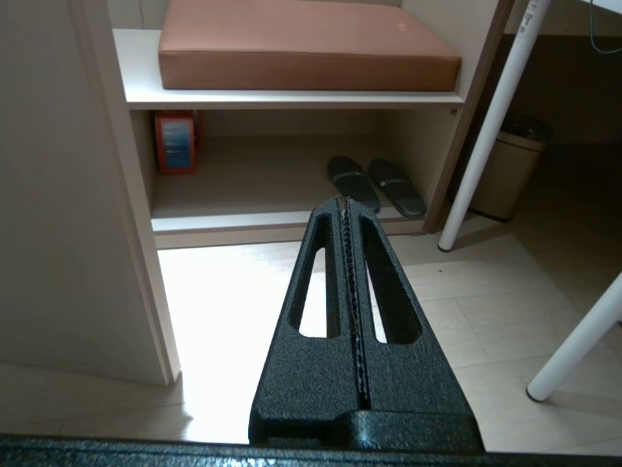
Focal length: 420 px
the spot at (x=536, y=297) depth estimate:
1.1 meters
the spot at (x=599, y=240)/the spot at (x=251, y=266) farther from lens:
the spot at (x=599, y=240)
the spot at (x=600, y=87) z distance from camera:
1.7 meters
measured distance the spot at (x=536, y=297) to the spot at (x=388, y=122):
0.7 meters
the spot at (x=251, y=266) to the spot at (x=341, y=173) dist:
0.4 meters
